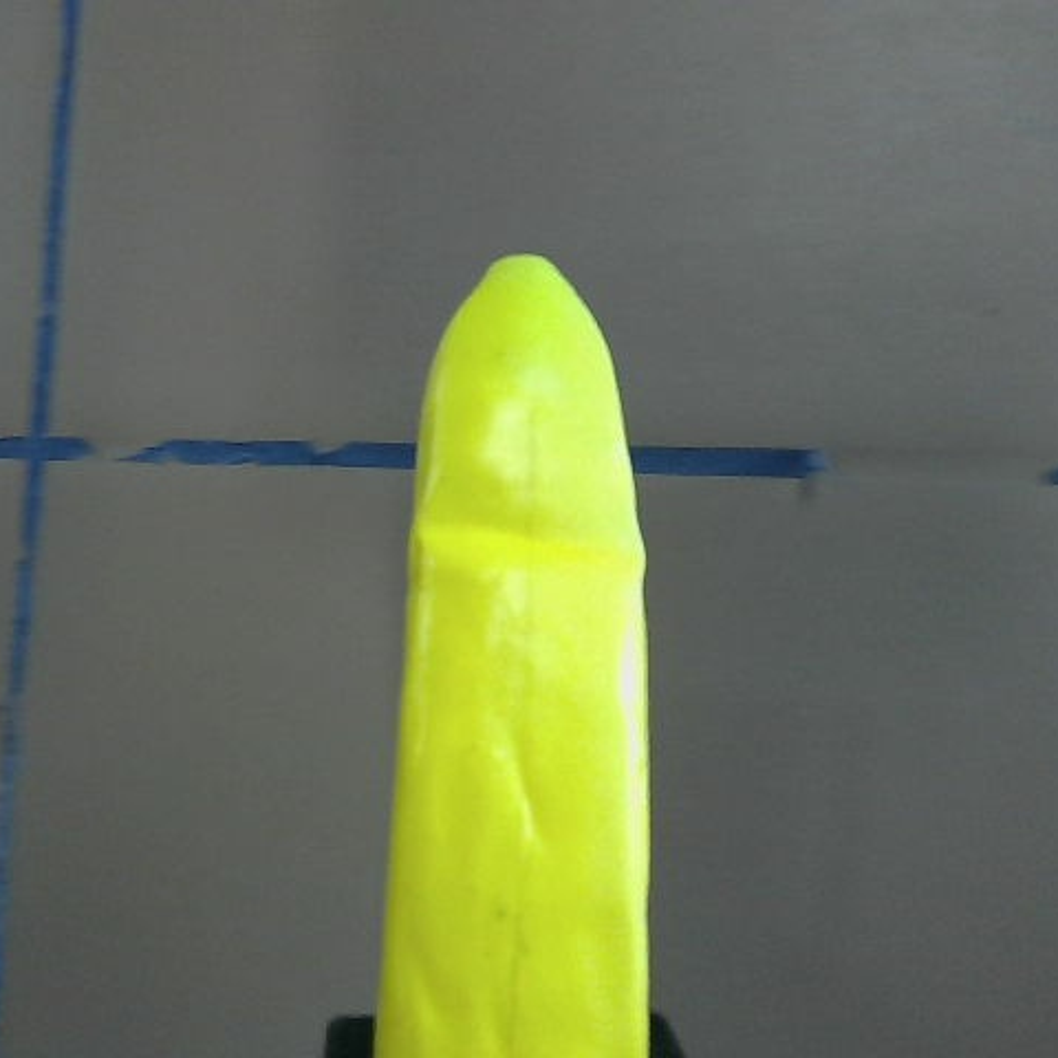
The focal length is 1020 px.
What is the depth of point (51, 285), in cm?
44.1
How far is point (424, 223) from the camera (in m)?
0.397
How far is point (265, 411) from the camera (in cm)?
40.6
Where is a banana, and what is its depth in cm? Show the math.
Pixel: (521, 821)
Edges: (408, 656), (644, 656)
Span in pixels = 644 − 408 = 236 px
True span ≈ 2.9 cm
Distance = focal length × true span / span in pixels = 1020 × 2.9 / 236 = 12.5 cm
